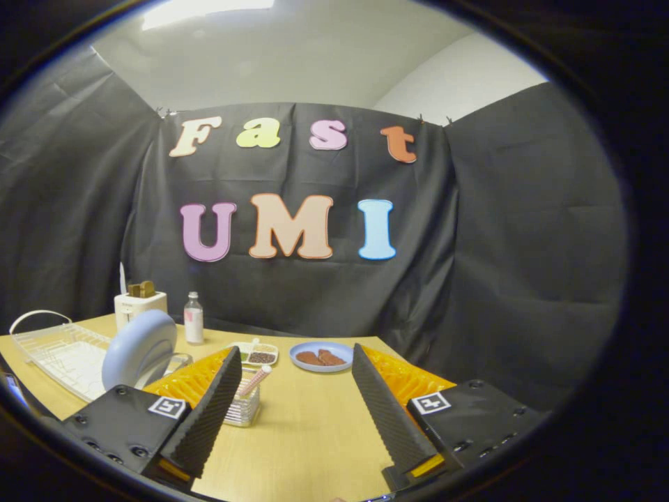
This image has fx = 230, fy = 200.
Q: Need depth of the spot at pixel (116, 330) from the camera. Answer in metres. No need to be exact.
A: about 0.48m
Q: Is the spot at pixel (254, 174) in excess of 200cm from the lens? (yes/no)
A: no
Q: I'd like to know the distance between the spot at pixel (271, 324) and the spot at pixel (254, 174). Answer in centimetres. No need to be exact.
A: about 82cm
